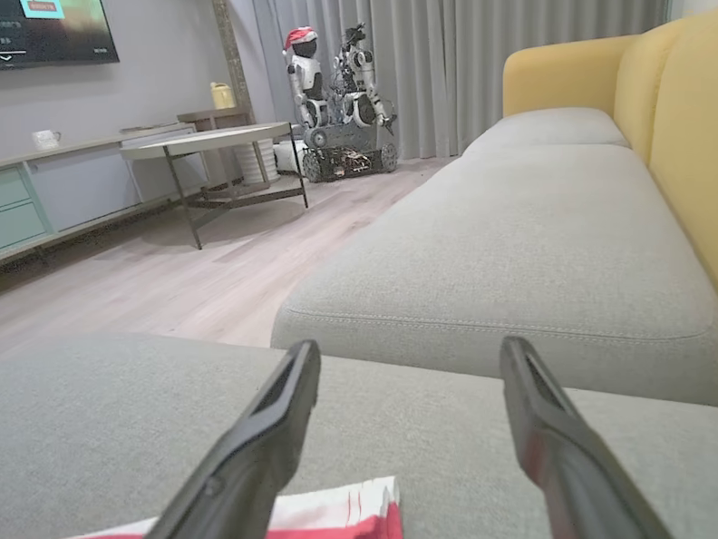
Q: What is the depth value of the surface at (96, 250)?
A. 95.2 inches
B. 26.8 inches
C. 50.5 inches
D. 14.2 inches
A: A
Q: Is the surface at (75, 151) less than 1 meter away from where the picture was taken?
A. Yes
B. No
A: B
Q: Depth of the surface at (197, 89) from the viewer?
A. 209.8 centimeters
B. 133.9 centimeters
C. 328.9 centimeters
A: C
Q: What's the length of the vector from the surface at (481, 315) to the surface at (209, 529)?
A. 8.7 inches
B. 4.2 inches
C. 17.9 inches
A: C
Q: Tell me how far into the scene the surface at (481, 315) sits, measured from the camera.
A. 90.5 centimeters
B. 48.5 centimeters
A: B
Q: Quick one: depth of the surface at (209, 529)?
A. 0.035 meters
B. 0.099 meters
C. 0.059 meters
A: C
